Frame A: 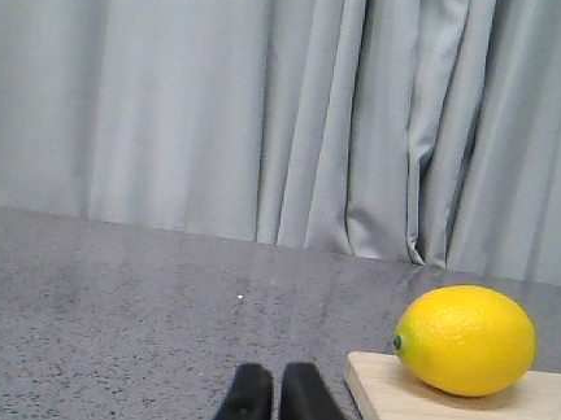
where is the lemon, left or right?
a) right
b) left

a) right

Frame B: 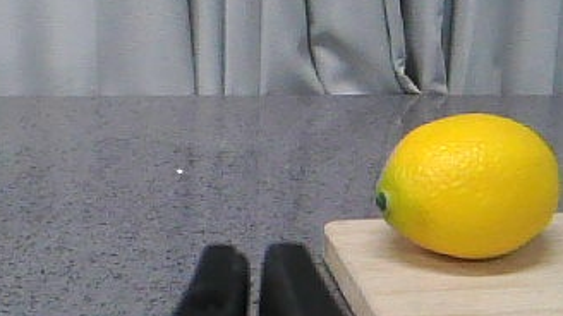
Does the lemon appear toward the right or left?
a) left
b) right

b) right

